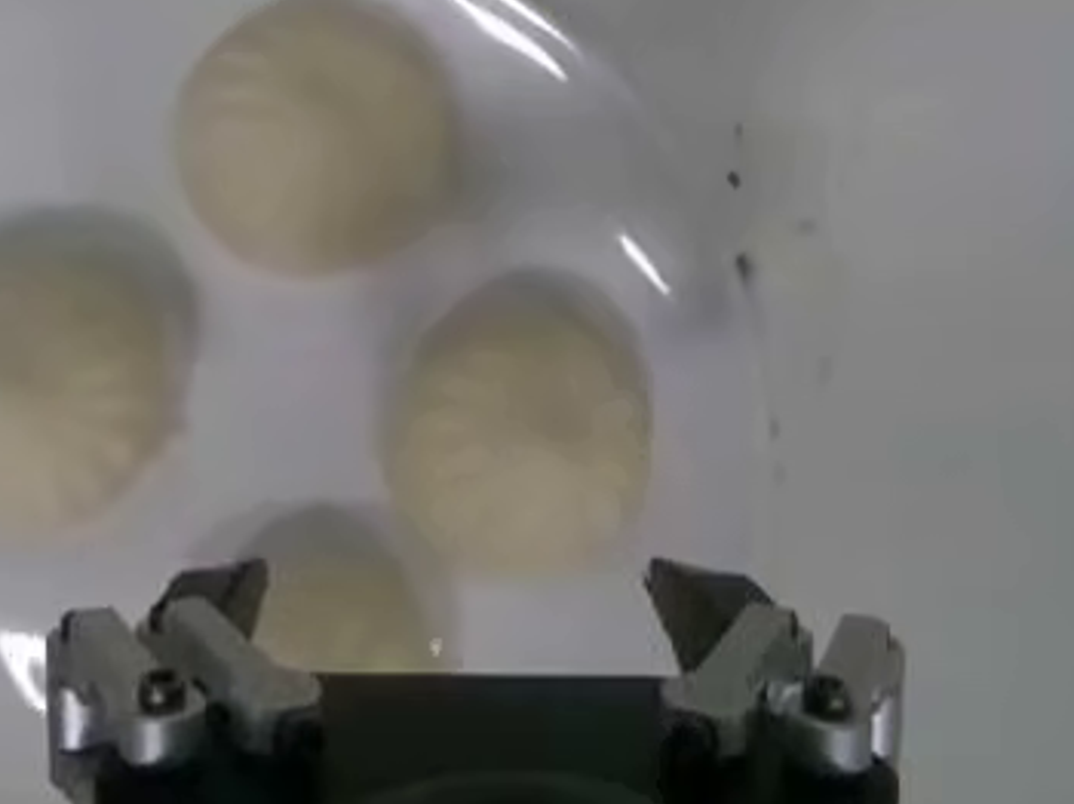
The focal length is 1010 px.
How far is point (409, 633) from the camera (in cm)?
29.4
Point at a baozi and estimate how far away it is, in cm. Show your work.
Position in the image: (520, 421)
Edges: (517, 274), (517, 578)
Apparent size = 578 − 274 = 304 px
True size ≈ 9.1 cm
Distance from the camera = focal length × true size ÷ apparent size = 1010 × 9.1 ÷ 304 = 30.2 cm
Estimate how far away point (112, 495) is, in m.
0.284
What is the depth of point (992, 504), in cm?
32.6
